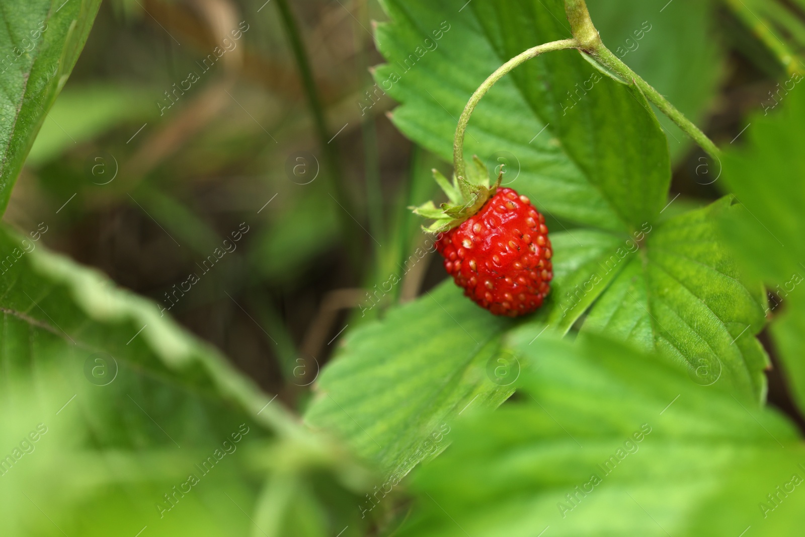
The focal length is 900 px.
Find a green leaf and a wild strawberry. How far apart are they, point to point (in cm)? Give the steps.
Green leaf: at (423, 370), depth ~ 10.0 cm
Wild strawberry: at (493, 244), depth ~ 9.2 cm
Difference across the image ~ 1.5 cm
Depth difference = 10.0 - 9.2 = 0.8 cm
Total distance = sqrt(difference across the image**2 + depth difference**2) = sqrt(1.5**2 + 0.8**2) = 1.7 cm
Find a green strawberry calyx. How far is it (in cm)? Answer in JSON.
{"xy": [459, 198], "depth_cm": 9.6}
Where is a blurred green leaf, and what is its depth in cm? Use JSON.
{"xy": [687, 302], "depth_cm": 9.0}
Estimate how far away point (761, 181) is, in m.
0.070
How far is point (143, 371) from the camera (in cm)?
11.7
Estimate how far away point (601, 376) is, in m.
0.071
